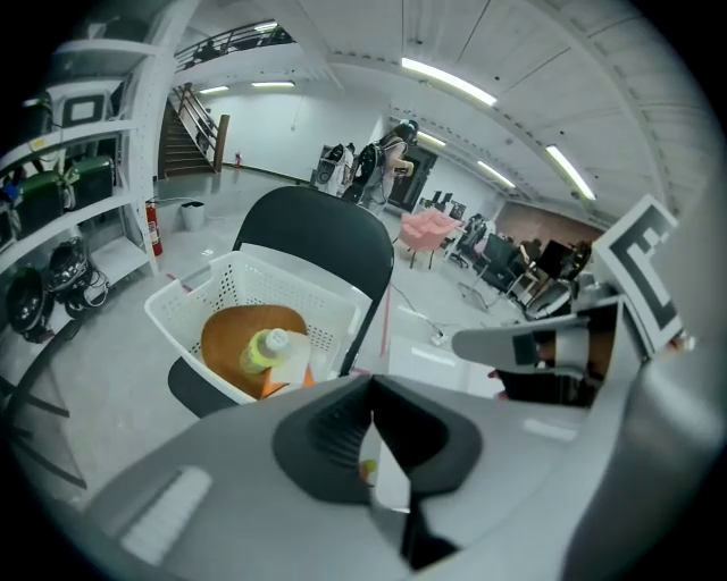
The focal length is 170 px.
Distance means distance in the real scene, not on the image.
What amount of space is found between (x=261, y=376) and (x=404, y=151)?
74.13 inches

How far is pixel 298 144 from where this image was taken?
10.115 feet

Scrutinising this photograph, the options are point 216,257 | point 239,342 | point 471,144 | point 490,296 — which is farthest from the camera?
point 471,144

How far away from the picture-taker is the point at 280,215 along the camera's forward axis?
396 mm

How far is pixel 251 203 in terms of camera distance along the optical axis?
2022mm

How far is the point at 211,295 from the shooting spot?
31.2 cm

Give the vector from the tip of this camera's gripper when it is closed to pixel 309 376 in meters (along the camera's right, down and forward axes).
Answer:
(-0.114, 0.099, 0.167)

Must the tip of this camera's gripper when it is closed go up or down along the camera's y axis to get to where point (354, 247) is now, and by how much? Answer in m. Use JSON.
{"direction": "up", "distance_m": 0.158}

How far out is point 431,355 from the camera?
0.576 meters

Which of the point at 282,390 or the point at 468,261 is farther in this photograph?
the point at 468,261

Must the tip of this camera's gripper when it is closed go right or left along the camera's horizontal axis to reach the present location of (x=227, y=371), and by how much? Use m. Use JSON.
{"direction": "left", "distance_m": 0.309}

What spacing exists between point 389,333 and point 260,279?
3.246 feet

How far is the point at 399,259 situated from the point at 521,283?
3.558 metres

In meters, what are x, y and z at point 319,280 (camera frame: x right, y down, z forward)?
(-0.129, -0.026, 0.438)

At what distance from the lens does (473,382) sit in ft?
1.753

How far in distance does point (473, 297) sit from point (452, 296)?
1.841 ft

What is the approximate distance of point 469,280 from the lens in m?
2.979

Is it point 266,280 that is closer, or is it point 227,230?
point 266,280

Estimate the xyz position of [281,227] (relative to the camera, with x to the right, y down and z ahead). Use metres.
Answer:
(-0.229, -0.166, 0.404)

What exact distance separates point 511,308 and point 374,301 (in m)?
3.775

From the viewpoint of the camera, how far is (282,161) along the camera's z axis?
3.299 metres

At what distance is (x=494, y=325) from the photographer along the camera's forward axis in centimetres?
195.0

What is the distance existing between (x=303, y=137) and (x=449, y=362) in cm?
483.7

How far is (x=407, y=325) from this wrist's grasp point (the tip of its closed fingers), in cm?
129.8

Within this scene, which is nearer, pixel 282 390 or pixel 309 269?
pixel 282 390

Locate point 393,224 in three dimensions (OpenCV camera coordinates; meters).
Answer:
(0.603, -1.638, 4.008)

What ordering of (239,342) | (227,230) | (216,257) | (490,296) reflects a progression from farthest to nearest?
(490,296)
(227,230)
(216,257)
(239,342)
